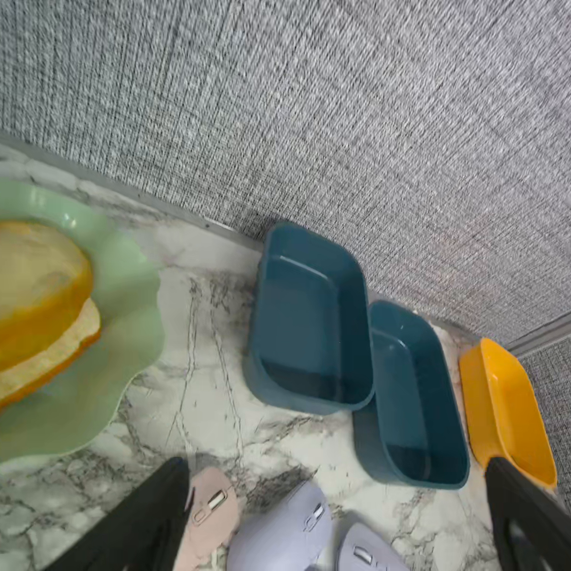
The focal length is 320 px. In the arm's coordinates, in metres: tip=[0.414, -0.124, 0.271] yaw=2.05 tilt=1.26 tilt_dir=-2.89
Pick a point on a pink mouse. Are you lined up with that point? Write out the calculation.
Pink mouse: at (211, 526)
Where the gripper would land if lowered straight down: (140, 543)
Gap right in the image ≈ 0.044 m
Gap up in the image ≈ 0.011 m
Image right, in the arm's axes = (cos(yaw), sin(yaw)) = (cos(2.05), sin(2.05)) = (-0.461, 0.887)
Image up, in the arm's axes = (-sin(yaw), cos(yaw)) = (-0.887, -0.461)
Move = gap right × image right + gap up × image up = 0.044 × (-0.461, 0.887) + 0.011 × (-0.887, -0.461) = (-0.030, 0.034) m
New position = tip + move = (0.414, -0.124) + (-0.030, 0.034) = (0.384, -0.090) m
Length of the move = √((-0.030)² + 0.034²) = 0.045 m
Lined up (within 0.02 m)? 0.045 ≥ 0.02, so no
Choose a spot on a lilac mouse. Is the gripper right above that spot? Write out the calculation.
Lilac mouse: at (281, 540)
Where the gripper would land if lowered straight down: (140, 543)
Gap right in the image ≈ 0.107 m
Gap up in the image ≈ 0.005 m
Image right, in the arm's axes = (cos(yaw), sin(yaw)) = (cos(2.05), sin(2.05)) = (-0.461, 0.887)
Image up, in the arm's axes = (-sin(yaw), cos(yaw)) = (-0.887, -0.461)
Move = gap right × image right + gap up × image up = 0.107 × (-0.461, 0.887) + 0.005 × (-0.887, -0.461) = (-0.054, 0.093) m
New position = tip + move = (0.414, -0.124) + (-0.054, 0.093) = (0.360, -0.031) m
Length of the move = √((-0.054)² + 0.093²) = 0.108 m
Lined up (within 0.02 m)? 0.108 ≥ 0.02, so no
